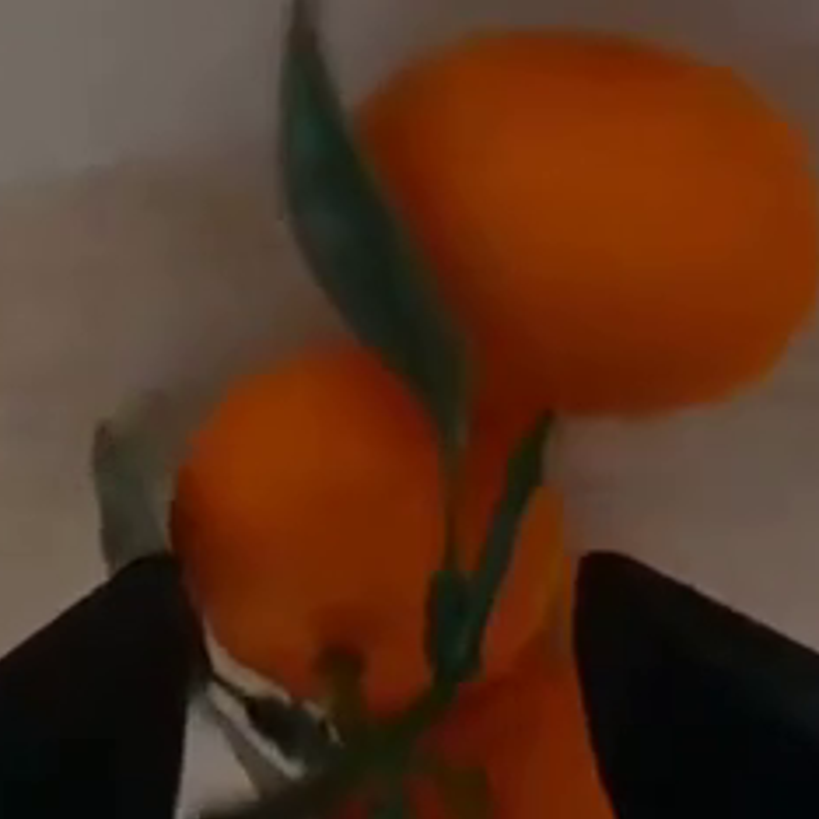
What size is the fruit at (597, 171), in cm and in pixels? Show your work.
Actual size ~ 3.5 cm
Opposite edges: (523, 32), (718, 396)
Size in pixels = sqrt((718 - 523)**2 + (396 - 32)**2) = 413 px
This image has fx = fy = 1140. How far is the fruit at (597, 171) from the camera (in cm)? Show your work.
Distance from the camera = focal length * actual size / size in pixels = 1140 * 3.5 / 413 = 9.7 cm
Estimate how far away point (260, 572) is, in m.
0.109
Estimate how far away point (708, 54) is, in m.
0.119
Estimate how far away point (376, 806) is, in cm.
11.6
